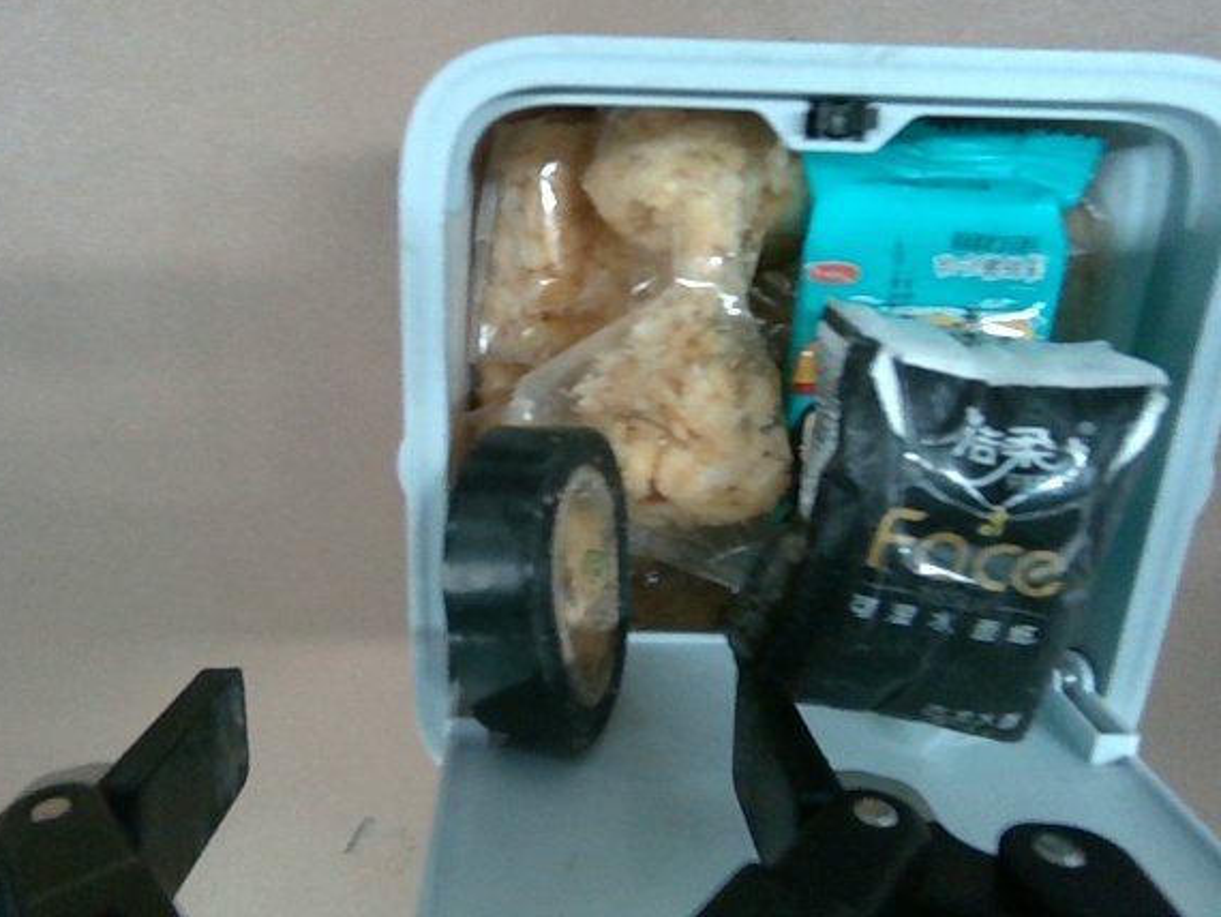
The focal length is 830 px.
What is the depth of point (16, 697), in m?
0.306
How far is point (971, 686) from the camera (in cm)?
15.2
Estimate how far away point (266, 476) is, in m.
0.282
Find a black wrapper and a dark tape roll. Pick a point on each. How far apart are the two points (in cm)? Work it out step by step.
Black wrapper: pixel (975, 530), depth: about 14.3 cm
Dark tape roll: pixel (536, 585), depth: about 14.3 cm
Gap in the image plane: about 7.7 cm
Depth gap = 14.3 - 14.3 = 0.0 cm
Total distance = sqrt(gap in the image plane^2 + depth gap^2) = sqrt(7.7^2 + 0.0^2) = 7.7 cm
